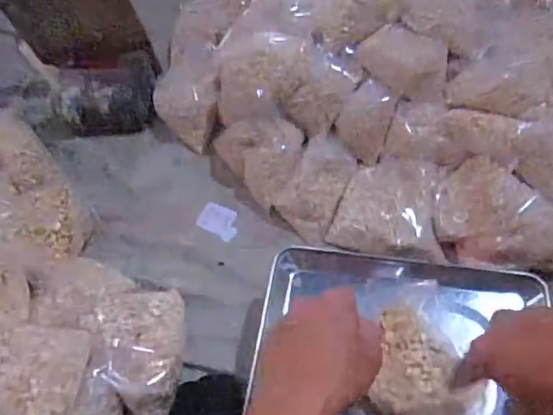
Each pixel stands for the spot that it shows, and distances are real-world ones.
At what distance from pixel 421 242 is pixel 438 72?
9.50 inches

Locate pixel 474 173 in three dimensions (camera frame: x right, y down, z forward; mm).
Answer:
(265, -46, 697)

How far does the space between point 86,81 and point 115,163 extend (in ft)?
0.44

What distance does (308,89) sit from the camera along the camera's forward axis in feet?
2.52

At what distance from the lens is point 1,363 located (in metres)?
0.61

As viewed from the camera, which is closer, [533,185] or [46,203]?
[533,185]

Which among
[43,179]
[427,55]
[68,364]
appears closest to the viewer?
[68,364]

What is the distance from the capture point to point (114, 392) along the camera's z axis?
66.7 centimetres

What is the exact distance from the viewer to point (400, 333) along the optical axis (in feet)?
1.78

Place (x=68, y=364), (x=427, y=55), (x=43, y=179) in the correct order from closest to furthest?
(x=68, y=364)
(x=427, y=55)
(x=43, y=179)

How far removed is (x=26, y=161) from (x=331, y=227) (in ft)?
1.54

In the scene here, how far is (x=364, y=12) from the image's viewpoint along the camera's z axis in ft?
2.46

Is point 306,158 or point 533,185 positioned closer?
point 533,185

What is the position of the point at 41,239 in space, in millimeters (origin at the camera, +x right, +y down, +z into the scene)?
(-310, 41, 738)

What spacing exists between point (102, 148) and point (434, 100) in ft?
1.74

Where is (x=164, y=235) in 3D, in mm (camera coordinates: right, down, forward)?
(-164, 40, 807)

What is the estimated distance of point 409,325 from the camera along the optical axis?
543 millimetres

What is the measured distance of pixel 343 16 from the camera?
75.7 cm

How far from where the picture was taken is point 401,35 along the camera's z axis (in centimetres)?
74.2

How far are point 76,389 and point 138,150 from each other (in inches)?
15.26

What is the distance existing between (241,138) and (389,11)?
11.02 inches

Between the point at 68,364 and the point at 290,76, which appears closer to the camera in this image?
the point at 68,364

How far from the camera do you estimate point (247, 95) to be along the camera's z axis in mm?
759
